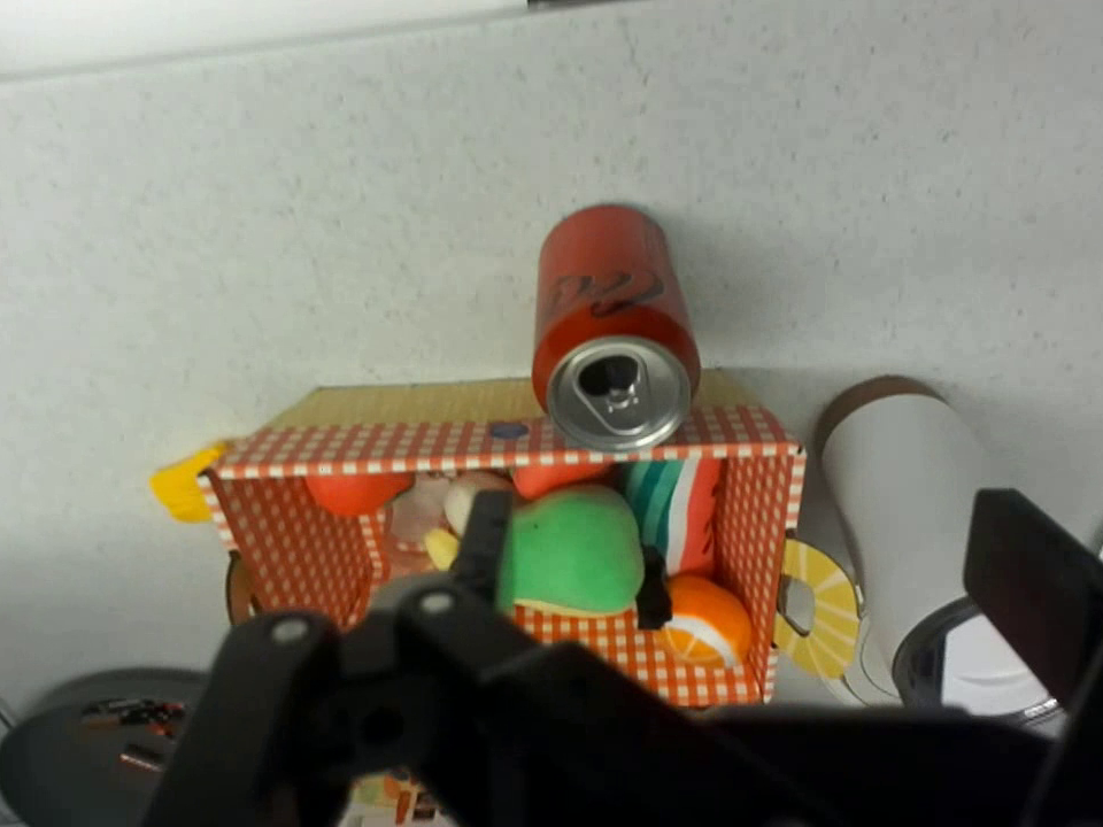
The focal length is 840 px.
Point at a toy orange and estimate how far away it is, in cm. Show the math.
Location: (702, 635)
Endpoints: (697, 664), (715, 585)
Span in pixels = √((715 − 697)² + (664 − 585)²) = 81 px
Actual span ≈ 4.3 cm
Distance = focal length × actual span ÷ span in pixels = 840 × 4.3 ÷ 81 = 44.6 cm
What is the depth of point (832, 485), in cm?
43.9
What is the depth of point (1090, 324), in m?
0.429
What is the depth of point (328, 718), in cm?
10.8
